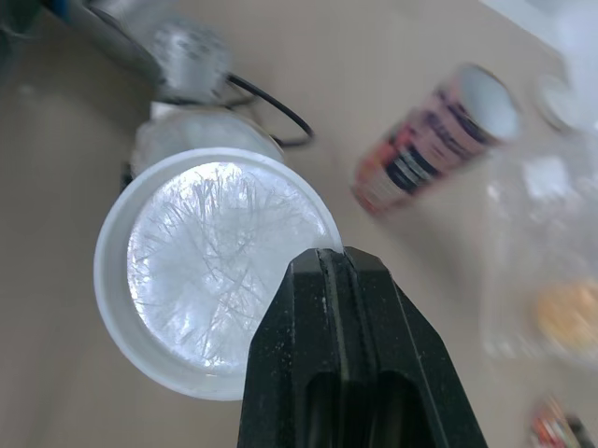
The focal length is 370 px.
1. Quick check: how far is the lid at (210, 272) from the surface at (398, 199)?
A. 5.5 cm
B. 9.4 cm
C. 16.1 cm
D. 27.5 cm
D. 27.5 cm
2. Say which is nearer to the lens: the surface at (398, 199) or the surface at (181, 357).
A. the surface at (398, 199)
B. the surface at (181, 357)
B. the surface at (181, 357)
3. When you look at this photo, can you tell me which of the two, the surface at (162, 308) or the surface at (493, 131), is positioned farther away from the camera that took it?
A. the surface at (162, 308)
B. the surface at (493, 131)
B. the surface at (493, 131)
4. distance from camera to the lid at (210, 272)?
A. 19.2 cm
B. 11.1 cm
B. 11.1 cm
5. Quick one: the surface at (192, 182) or the surface at (422, 123), which is farther out from the camera?
A. the surface at (422, 123)
B. the surface at (192, 182)
A. the surface at (422, 123)
6. Estimate the camera's range to the surface at (178, 203).
A. 1.7 cm
B. 11.1 cm
C. 3.2 cm
D. 6.0 cm
B. 11.1 cm
